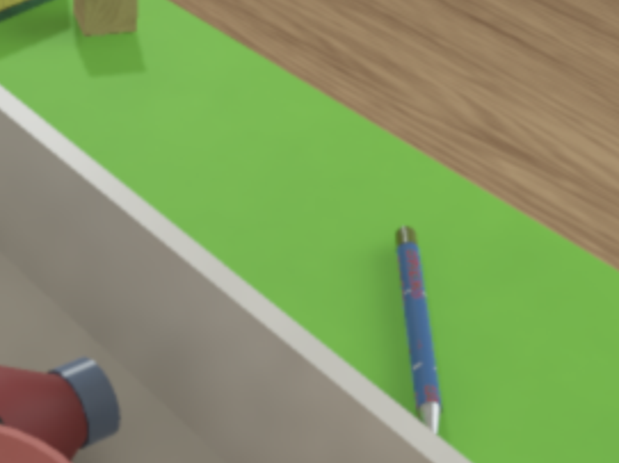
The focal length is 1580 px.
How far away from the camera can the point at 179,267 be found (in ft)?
1.815

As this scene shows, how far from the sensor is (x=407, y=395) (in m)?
0.616

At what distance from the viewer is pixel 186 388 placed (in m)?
0.576

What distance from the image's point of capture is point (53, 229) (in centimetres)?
61.9
